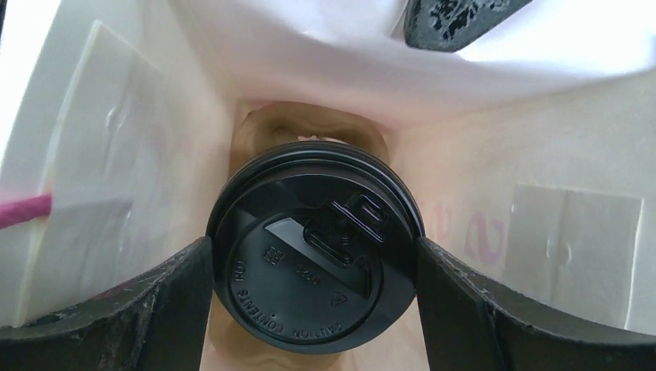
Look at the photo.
Need depth of point (546, 311) from the camera. Measure in cm. -> 8.2 centimetres
Is point (477, 343) nearer to the camera than point (416, 246), or the other way round? -> point (477, 343)
Could you estimate how far point (121, 327) is from the camera? Measure in cm. -> 7.4 centimetres
Order point (258, 208) and point (516, 349) by distance to the camera: which is closest? -> point (516, 349)
What's the depth of point (394, 318) in this frame? Measure in cm. -> 14.3 centimetres
